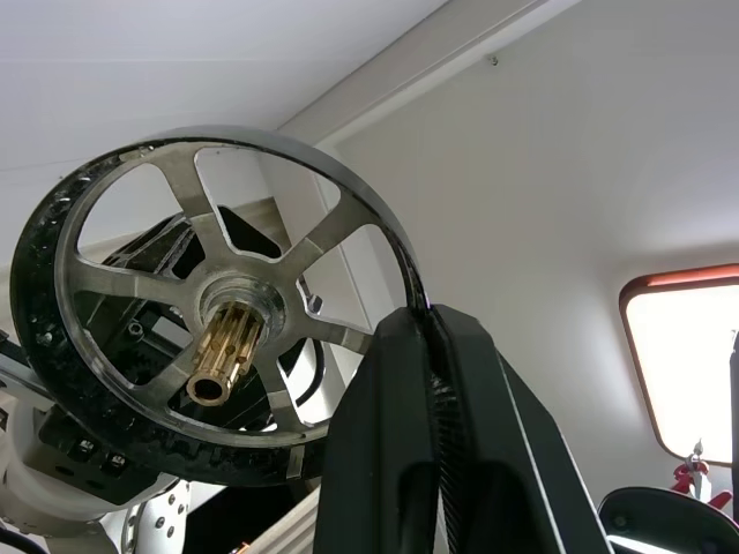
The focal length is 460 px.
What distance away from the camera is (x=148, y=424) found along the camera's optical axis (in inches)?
4.70

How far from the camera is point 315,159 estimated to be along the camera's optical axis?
86 mm

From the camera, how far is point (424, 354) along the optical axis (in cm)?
7.7

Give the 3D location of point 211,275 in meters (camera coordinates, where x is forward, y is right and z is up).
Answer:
(0.102, -0.036, 0.001)

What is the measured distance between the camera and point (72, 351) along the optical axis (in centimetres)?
10.7

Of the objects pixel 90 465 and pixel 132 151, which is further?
pixel 90 465

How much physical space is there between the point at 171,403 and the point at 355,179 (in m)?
0.082

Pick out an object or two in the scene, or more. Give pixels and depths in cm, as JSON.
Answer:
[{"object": "spoked rotor", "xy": [210, 234], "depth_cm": 9.7}]

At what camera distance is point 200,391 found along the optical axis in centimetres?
9.5

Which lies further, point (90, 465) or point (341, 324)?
point (90, 465)

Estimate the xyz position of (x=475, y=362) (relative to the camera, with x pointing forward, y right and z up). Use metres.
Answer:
(0.072, 0.017, -0.013)

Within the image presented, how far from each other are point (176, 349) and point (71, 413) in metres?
0.031

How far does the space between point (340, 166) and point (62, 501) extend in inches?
7.99

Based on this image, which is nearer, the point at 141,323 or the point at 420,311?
the point at 420,311

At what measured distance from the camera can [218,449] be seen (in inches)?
4.86

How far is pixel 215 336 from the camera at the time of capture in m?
0.098

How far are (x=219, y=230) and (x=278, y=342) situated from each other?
0.031 metres

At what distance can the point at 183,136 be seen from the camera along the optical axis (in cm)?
8.3
